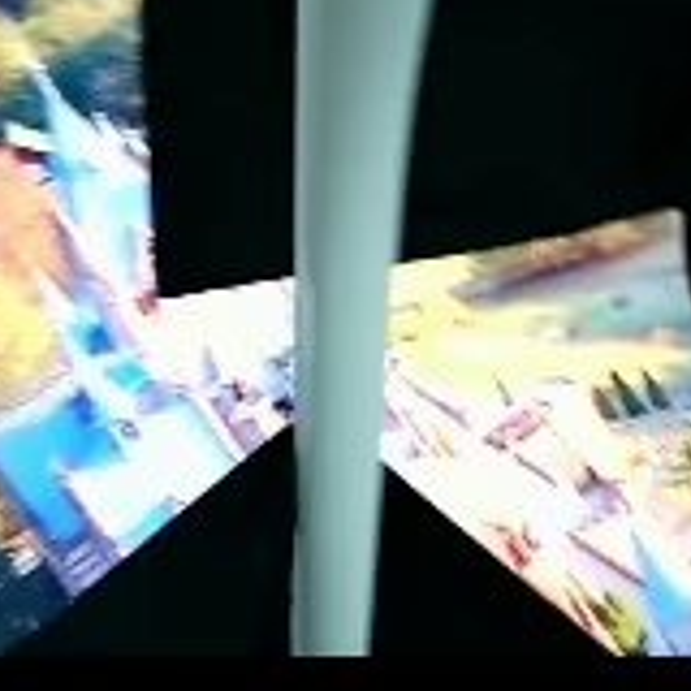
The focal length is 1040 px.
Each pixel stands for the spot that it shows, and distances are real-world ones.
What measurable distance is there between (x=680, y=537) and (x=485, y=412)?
102mm

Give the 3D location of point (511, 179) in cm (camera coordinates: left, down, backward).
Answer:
(-7.3, -7.4, -46.2)

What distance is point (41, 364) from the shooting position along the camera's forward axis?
460 mm

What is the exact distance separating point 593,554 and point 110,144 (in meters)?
0.28

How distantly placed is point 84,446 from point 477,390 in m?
0.18

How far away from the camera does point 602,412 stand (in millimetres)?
469

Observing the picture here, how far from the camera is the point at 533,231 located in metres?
0.46

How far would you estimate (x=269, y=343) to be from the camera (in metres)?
0.46

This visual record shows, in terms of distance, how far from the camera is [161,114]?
455 millimetres

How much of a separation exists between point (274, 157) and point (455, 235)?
0.09 metres

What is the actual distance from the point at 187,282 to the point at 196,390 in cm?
4.8

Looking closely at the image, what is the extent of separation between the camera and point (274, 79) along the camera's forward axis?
452 millimetres

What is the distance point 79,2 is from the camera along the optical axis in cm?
45.5

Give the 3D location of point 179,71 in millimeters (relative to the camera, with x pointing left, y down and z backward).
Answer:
(74, -122, -454)

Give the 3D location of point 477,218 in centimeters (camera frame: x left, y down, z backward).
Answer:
(-5.8, -5.7, -46.3)

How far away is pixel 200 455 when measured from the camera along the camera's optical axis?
0.46 metres

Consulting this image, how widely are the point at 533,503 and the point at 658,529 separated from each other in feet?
0.19

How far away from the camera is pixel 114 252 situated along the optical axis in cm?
45.9
